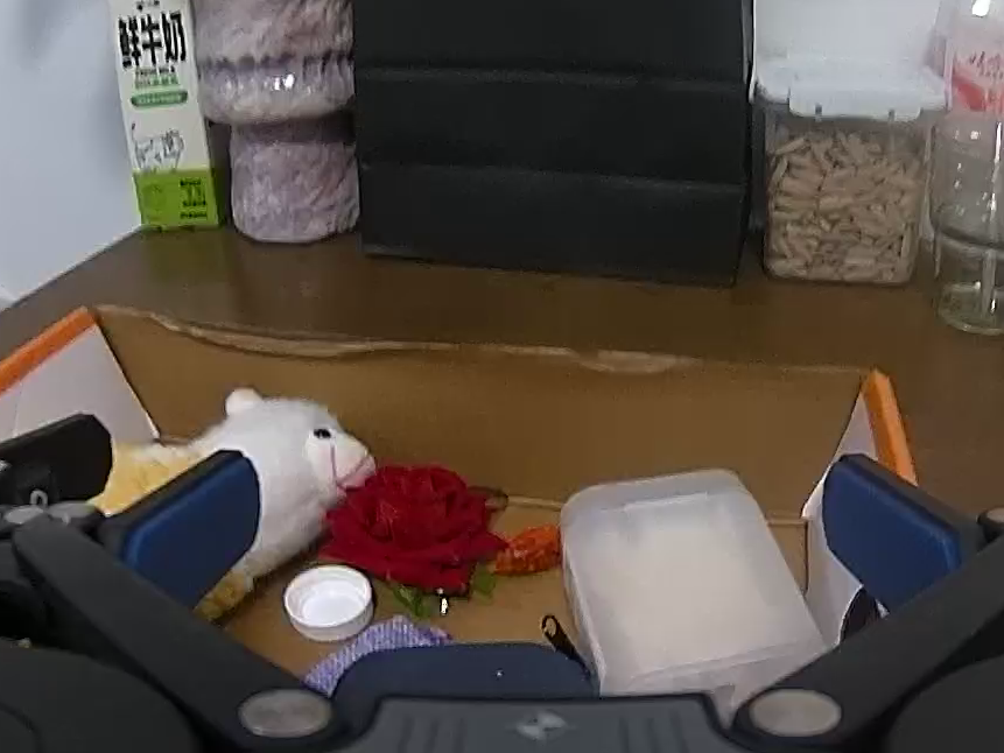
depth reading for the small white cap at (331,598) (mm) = 274
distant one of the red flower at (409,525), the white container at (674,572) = red flower
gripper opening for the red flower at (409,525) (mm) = 58
